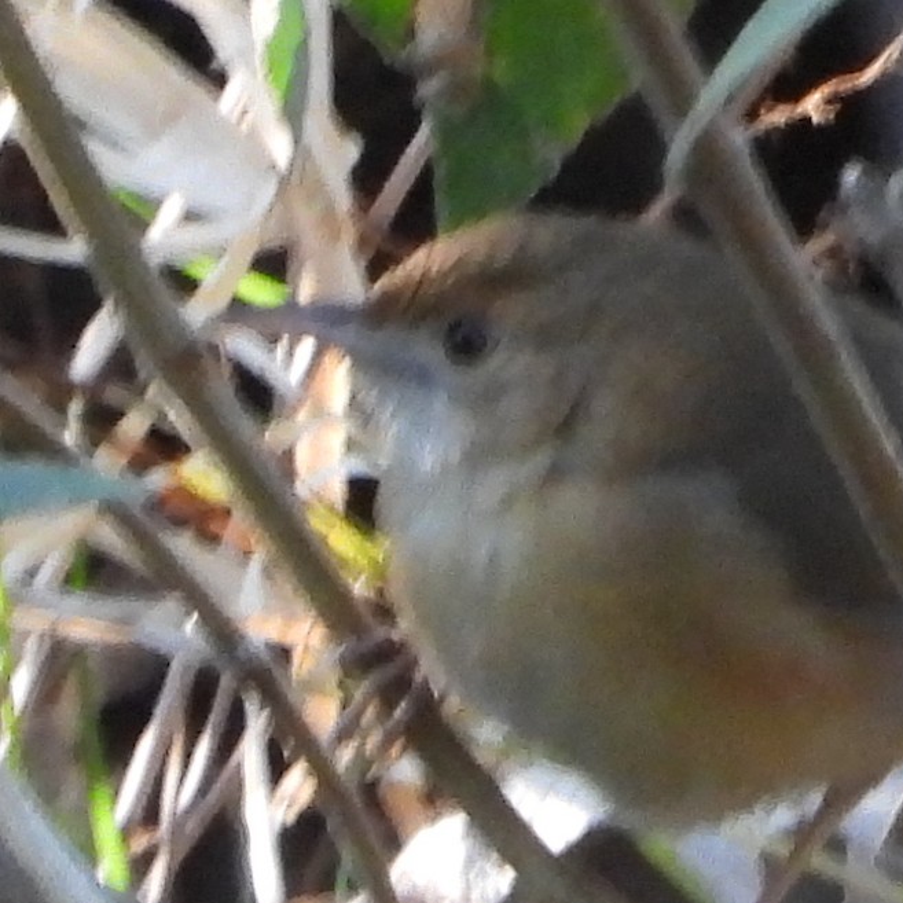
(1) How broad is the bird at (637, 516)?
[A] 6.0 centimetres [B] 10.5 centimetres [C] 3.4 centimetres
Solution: [A] 6.0 centimetres
